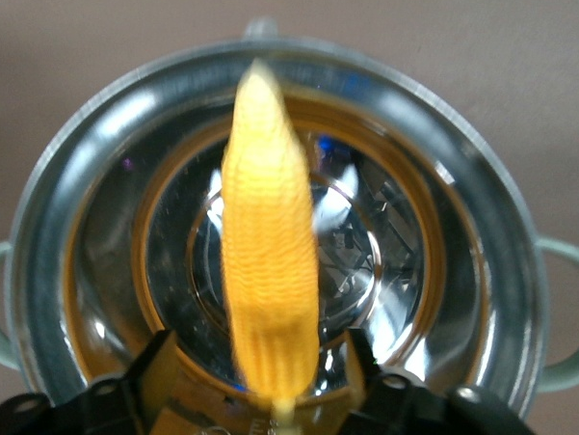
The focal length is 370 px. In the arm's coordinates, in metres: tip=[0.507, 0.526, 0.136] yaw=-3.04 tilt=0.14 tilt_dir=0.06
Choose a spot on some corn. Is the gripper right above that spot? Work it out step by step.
Corn: at (267, 252)
Spot straight below the gripper: (267, 326)
Offset right in the image ≈ 0.002 m
Offset up in the image ≈ 0.038 m
Image right, in the arm's axes = (cos(yaw), sin(yaw)) = (cos(-3.04), sin(-3.04)) = (-0.995, -0.101)
Image up, in the arm's axes = (-sin(yaw), cos(yaw)) = (0.101, -0.995)
Move = offset right · image right + offset up · image up = 0.002 · (-0.995, -0.101) + 0.038 · (0.101, -0.995) = (0.002, -0.038) m
New position = tip + move = (0.507, 0.526) + (0.002, -0.038) = (0.509, 0.488) m
Length of the move = √(0.002² + (-0.038)²) = 0.038 m
Lined up (within 0.02 m)? 0.038 ≥ 0.02, so no
